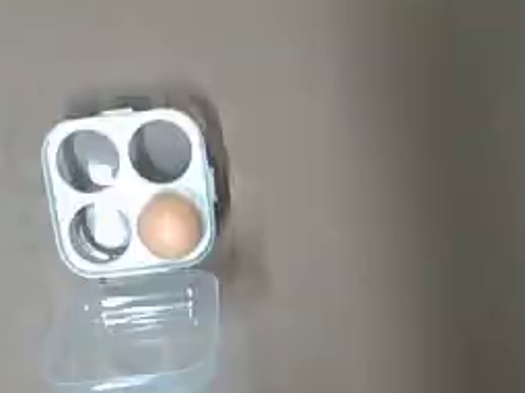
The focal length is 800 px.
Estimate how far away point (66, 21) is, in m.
0.511
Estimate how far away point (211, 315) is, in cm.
50.0
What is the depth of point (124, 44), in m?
0.514
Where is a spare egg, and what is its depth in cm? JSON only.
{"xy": [167, 225], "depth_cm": 48.9}
